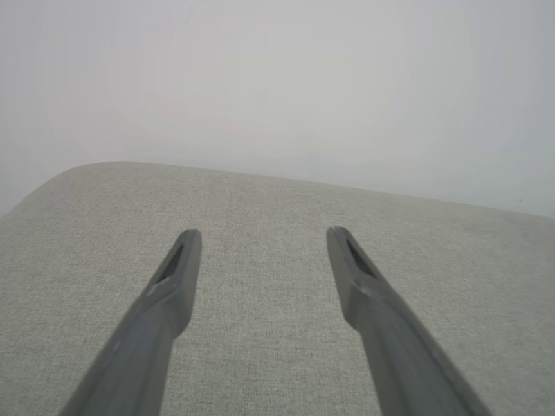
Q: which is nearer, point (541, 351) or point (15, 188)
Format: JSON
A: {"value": "point (541, 351)"}
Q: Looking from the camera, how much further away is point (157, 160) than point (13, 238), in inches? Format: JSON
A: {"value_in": 13.6}
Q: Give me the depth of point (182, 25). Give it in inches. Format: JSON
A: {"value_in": 20.3}
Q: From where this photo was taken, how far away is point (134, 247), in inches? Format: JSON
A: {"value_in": 12.1}
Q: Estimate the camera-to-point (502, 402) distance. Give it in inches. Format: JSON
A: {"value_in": 9.0}
